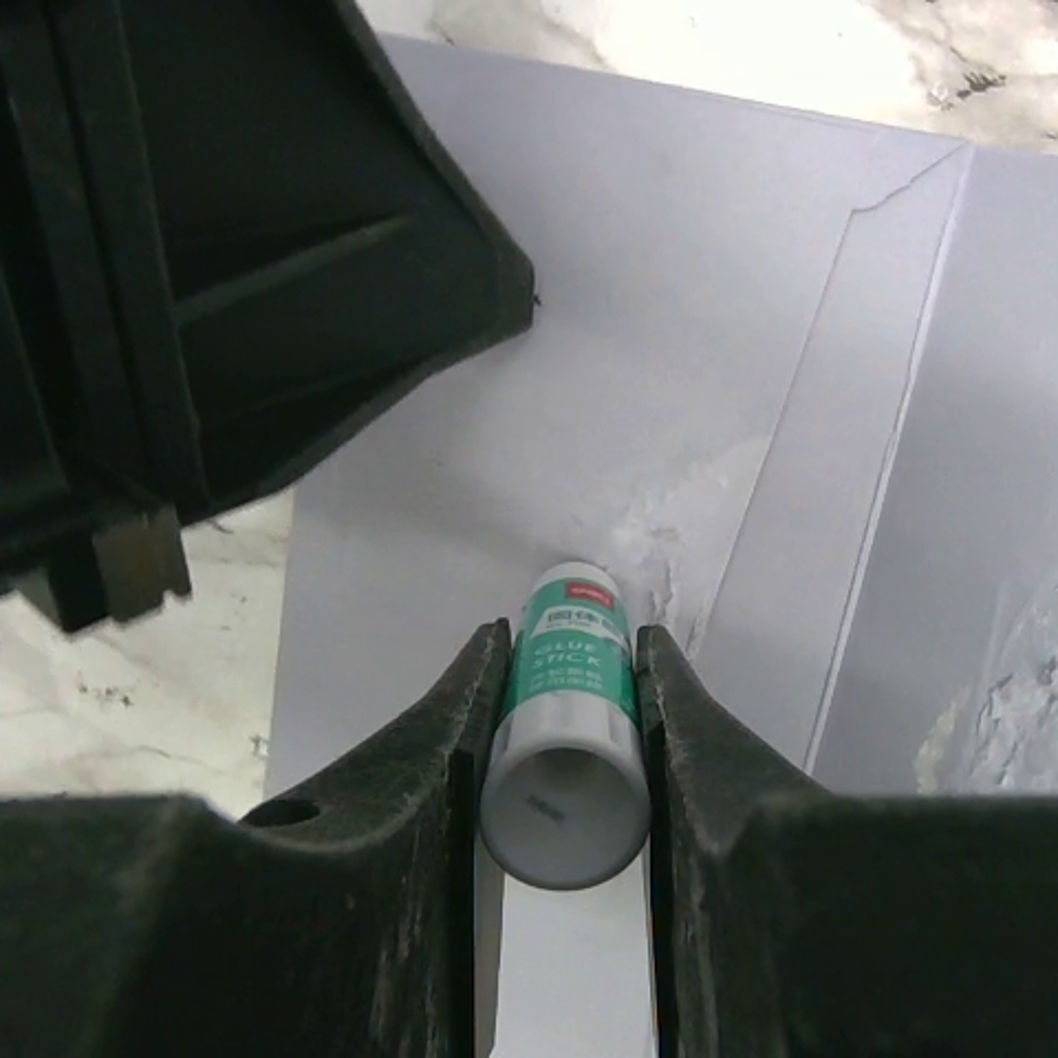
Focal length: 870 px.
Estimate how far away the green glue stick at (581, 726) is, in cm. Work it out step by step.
True size: about 1.7 cm
Edges: (499, 726), (635, 726)
Apparent size = 635 - 499 = 136 px
Distance = focal length * true size / apparent size = 870 * 1.7 / 136 = 10.9 cm
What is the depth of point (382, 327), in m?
0.120
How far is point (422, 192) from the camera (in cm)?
11.9
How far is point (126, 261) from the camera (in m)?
0.075
